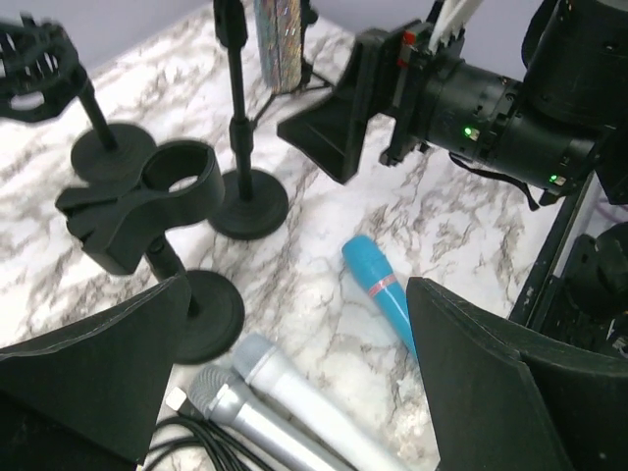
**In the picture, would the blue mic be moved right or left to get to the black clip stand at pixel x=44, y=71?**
left

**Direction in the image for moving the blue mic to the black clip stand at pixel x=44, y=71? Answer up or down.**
up

